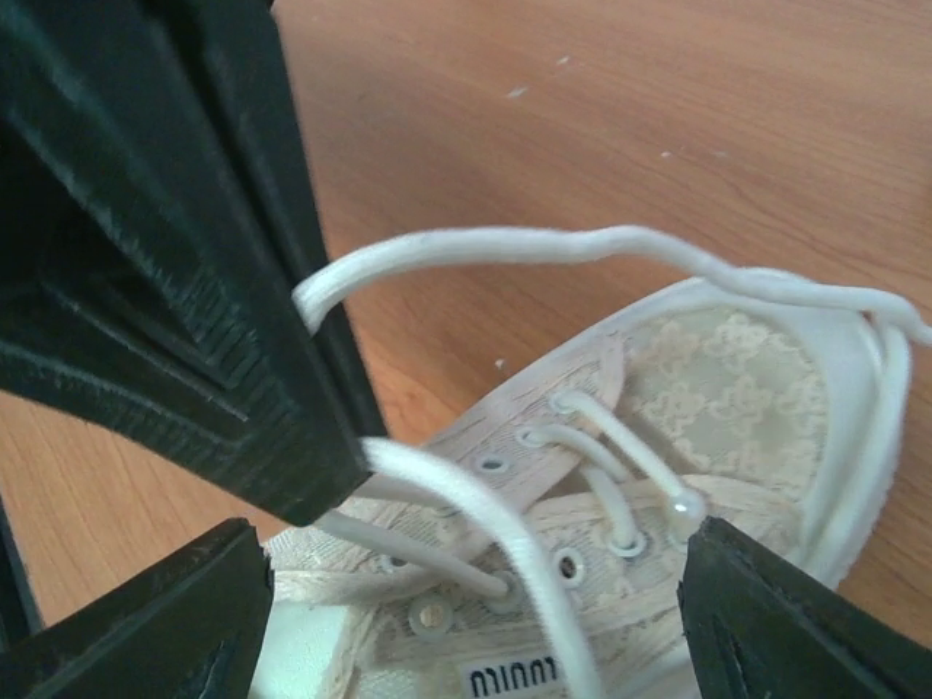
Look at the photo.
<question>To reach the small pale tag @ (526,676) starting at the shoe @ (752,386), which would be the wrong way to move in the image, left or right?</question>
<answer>Right</answer>
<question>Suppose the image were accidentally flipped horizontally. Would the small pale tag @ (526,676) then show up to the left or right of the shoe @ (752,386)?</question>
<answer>Right</answer>
